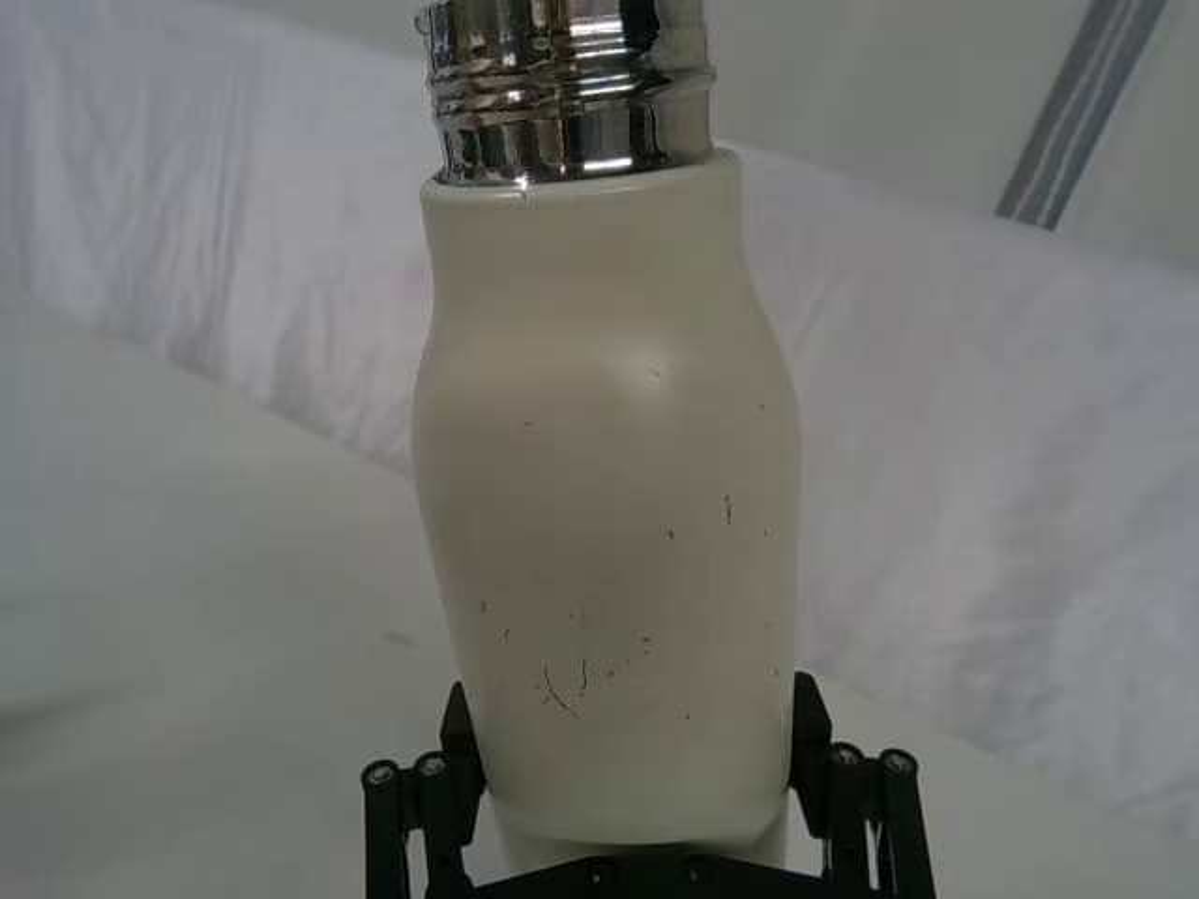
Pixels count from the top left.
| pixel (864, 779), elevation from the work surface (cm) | 19 |
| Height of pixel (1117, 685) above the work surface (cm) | 5 |
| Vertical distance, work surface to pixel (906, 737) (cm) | 0 |
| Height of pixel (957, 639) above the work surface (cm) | 4 |
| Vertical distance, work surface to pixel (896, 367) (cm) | 21 |
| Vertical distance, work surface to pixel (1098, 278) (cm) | 30 |
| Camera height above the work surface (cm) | 28 |
